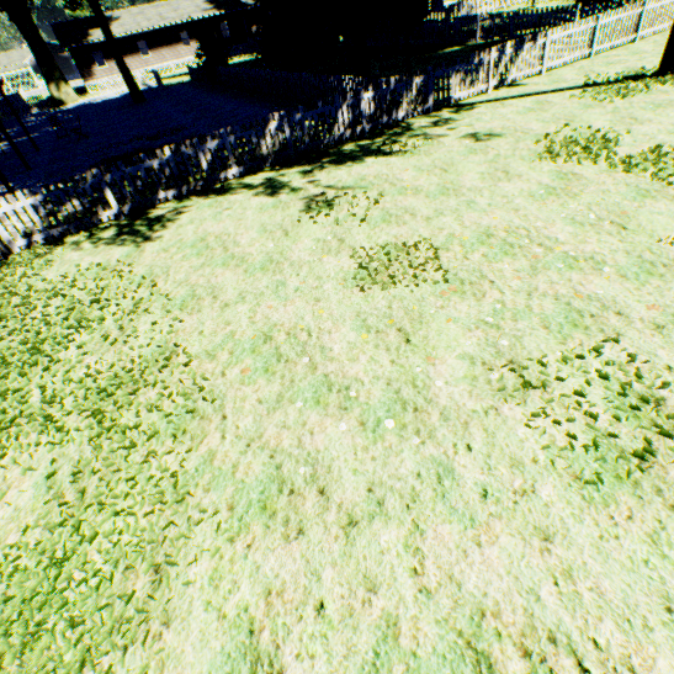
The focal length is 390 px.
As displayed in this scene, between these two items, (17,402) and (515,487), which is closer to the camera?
(515,487)

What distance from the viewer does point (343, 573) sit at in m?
3.13

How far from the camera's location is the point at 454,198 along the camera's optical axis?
7.77 metres

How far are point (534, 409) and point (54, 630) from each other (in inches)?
179

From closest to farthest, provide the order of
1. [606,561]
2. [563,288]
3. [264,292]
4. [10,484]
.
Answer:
[606,561], [10,484], [563,288], [264,292]

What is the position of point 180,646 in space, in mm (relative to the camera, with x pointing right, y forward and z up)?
(-1156, 2942, -2276)

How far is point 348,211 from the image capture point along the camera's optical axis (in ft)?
26.8

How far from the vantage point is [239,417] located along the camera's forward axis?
14.7ft

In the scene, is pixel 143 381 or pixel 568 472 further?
pixel 143 381

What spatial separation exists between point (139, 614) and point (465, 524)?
106 inches

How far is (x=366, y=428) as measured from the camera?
410 cm

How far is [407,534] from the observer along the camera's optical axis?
3.27 metres

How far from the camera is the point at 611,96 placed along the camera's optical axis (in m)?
10.8

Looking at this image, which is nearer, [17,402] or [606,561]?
[606,561]

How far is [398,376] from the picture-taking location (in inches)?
179

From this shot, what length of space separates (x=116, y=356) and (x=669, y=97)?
1400cm

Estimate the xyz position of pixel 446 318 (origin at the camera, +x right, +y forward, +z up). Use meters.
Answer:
(1.42, 5.16, 0.25)

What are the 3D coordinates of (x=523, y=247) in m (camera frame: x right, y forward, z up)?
(2.86, 6.10, 1.39)

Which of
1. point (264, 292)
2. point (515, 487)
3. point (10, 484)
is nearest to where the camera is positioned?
point (515, 487)

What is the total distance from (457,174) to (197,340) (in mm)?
6627

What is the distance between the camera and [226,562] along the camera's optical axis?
3332 millimetres

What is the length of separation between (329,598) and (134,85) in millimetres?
35921

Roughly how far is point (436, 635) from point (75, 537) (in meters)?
3.28
